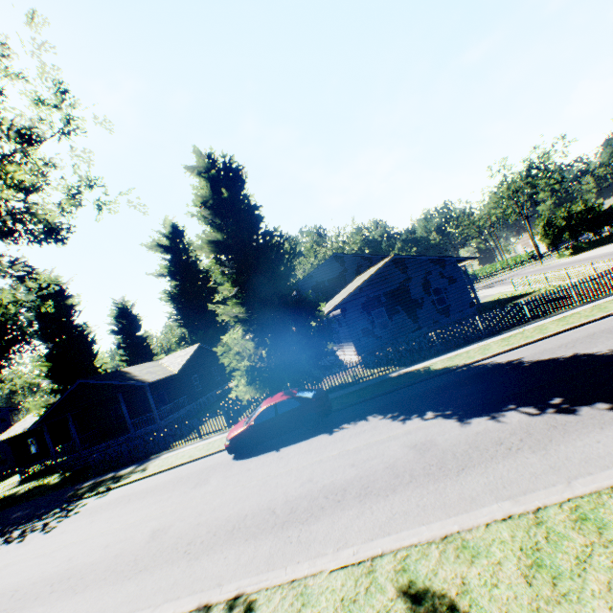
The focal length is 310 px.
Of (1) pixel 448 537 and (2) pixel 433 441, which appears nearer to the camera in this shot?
(1) pixel 448 537

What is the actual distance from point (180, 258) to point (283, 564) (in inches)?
1587

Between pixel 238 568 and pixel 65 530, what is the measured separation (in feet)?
34.7

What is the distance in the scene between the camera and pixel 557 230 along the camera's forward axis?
44594mm

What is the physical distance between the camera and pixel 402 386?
1376 centimetres

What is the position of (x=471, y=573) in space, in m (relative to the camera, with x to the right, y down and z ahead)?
(2.28, 3.68, 4.22)

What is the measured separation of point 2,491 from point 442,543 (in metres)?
39.8

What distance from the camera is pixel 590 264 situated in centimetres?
2077

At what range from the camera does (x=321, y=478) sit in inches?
336

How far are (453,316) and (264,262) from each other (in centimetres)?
1445

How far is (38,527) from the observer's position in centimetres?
1368

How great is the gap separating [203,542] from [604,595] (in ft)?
25.3

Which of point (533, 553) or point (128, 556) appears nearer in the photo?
point (533, 553)

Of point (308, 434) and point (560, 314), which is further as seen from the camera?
point (560, 314)

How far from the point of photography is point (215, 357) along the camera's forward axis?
3900cm

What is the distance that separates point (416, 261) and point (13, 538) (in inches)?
1042

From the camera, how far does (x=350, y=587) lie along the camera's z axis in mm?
4715

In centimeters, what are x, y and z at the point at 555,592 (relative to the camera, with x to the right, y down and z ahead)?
(294, 338, 363)

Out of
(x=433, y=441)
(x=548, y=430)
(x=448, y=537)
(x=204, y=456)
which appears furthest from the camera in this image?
(x=204, y=456)

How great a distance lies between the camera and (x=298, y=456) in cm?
1063

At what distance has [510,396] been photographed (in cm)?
912

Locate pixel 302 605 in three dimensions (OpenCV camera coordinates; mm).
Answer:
(-66, 4604, 4715)

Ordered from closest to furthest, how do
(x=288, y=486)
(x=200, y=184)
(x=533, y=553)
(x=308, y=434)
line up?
1. (x=533, y=553)
2. (x=288, y=486)
3. (x=308, y=434)
4. (x=200, y=184)
